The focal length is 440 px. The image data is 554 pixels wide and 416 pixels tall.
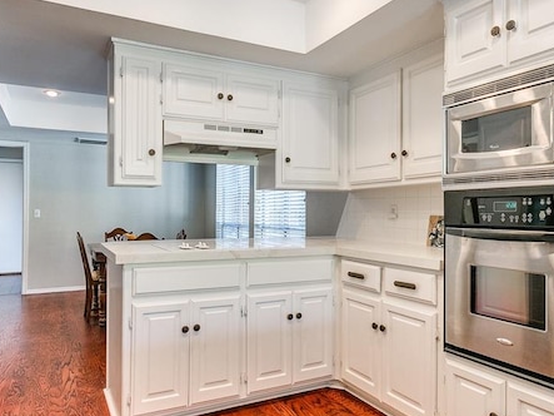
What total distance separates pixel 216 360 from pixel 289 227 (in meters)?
1.67

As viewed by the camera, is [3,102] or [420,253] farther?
[3,102]

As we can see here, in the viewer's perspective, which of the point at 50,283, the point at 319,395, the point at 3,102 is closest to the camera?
the point at 319,395

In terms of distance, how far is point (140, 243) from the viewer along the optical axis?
295cm

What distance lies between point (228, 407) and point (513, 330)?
1628 millimetres

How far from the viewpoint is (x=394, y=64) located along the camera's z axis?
2.84 metres

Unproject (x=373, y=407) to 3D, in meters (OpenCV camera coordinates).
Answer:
(0.57, 1.19, 2.57)

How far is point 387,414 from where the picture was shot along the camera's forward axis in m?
2.45

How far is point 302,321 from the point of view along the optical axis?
2710 millimetres

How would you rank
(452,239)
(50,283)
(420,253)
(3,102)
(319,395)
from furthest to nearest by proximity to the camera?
(50,283), (3,102), (319,395), (420,253), (452,239)

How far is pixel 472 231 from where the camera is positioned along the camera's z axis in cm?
189

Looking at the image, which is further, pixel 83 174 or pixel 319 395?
pixel 83 174

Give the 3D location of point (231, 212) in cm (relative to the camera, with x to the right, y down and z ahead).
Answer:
(-55, 6, 537)

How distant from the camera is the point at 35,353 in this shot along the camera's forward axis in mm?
3586

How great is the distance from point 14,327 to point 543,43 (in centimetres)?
491

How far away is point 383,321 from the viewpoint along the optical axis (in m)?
2.42

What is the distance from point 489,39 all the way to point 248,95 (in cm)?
154

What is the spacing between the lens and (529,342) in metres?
1.65

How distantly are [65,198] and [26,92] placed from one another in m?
1.76

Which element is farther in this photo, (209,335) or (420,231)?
(420,231)

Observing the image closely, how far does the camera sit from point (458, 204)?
1.95 m

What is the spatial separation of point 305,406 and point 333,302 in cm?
64

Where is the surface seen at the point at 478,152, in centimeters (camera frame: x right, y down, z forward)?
(86, -24, 188)
